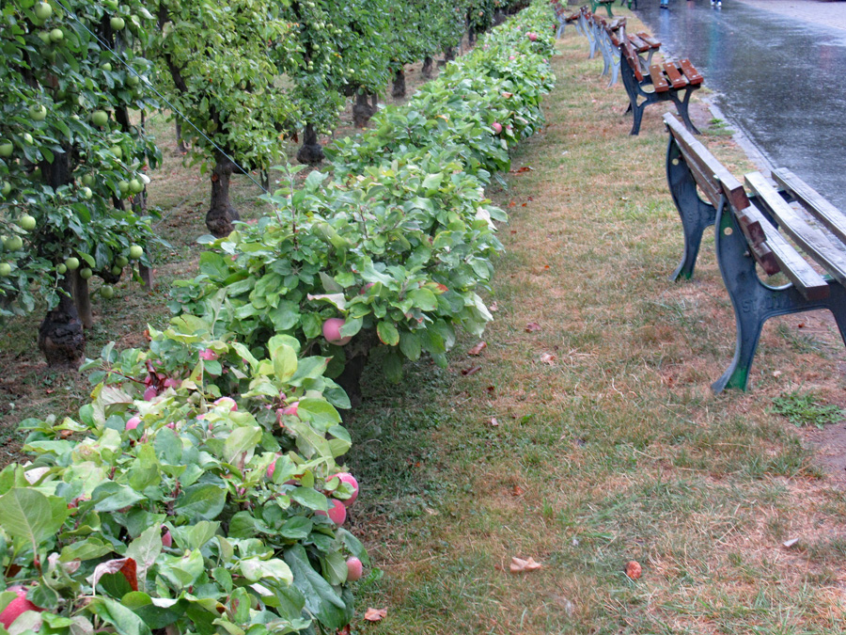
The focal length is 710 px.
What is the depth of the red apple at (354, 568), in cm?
170.4
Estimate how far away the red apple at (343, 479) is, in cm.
172.9
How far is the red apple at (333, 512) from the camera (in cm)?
168.0
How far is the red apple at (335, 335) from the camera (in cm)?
232.8
